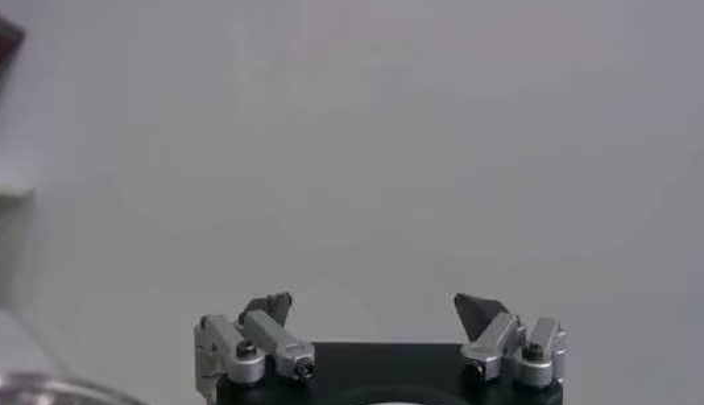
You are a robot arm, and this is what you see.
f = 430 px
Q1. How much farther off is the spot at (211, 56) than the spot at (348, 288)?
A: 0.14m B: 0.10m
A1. A

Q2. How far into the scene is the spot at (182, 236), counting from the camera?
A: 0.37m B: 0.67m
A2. B

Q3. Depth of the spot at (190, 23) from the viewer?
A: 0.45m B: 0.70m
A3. B

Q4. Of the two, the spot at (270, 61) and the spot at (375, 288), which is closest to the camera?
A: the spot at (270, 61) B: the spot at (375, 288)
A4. B

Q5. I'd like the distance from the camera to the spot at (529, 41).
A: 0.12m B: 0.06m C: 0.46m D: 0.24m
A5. C

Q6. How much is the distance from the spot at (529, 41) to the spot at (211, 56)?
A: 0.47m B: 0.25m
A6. A

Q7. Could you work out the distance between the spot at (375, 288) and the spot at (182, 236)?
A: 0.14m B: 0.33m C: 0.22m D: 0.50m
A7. B

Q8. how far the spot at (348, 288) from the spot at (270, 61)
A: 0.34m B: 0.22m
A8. A

